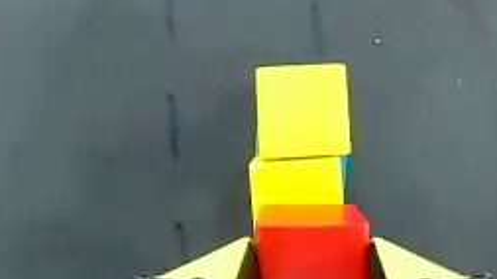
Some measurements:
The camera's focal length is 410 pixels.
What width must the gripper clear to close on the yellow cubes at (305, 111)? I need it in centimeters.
roughly 3.0 centimeters
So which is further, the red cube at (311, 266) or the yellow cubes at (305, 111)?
the yellow cubes
